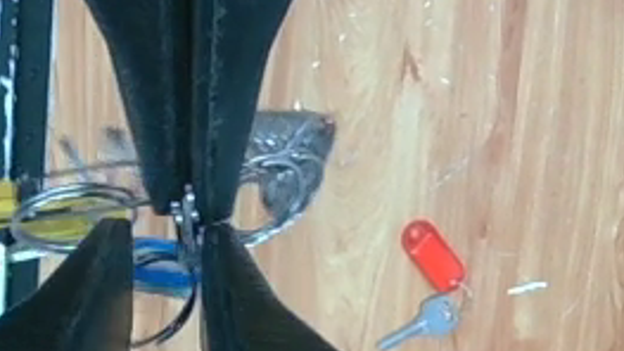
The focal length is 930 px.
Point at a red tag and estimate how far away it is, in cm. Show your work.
Position in the image: (425, 243)
Opposite edges: (408, 223), (457, 288)
Size in the image = sqrt((457 - 408)**2 + (288 - 223)**2) = 81 px
Physical size ~ 5.0 cm
Distance from the camera = focal length * physical size / size in the image = 930 * 5.0 / 81 = 57.4 cm
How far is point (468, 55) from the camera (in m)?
0.537
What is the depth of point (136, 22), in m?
0.112
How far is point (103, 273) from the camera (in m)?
0.117
